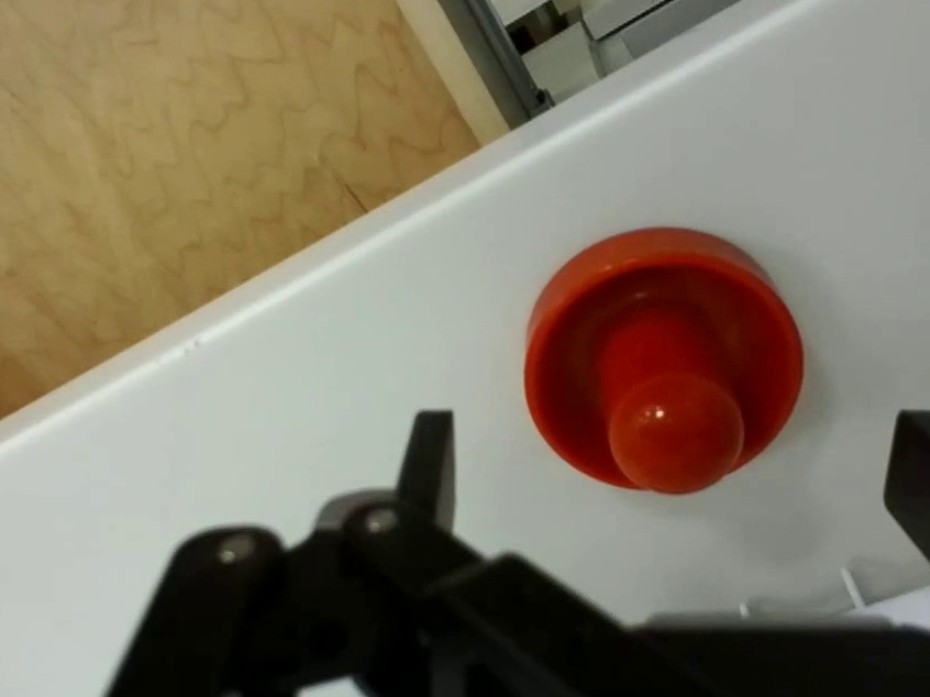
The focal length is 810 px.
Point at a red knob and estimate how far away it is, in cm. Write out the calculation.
Position in the image: (661, 334)
Edges: (543, 434), (771, 288)
Apparent size = √((771 - 543)² + (434 - 288)²) = 271 px
True size ≈ 7.4 cm
Distance = focal length · true size / apparent size = 810 · 7.4 / 271 = 22.1 cm
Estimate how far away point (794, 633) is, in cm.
9.5
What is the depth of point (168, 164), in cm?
38.0
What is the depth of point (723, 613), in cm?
28.6
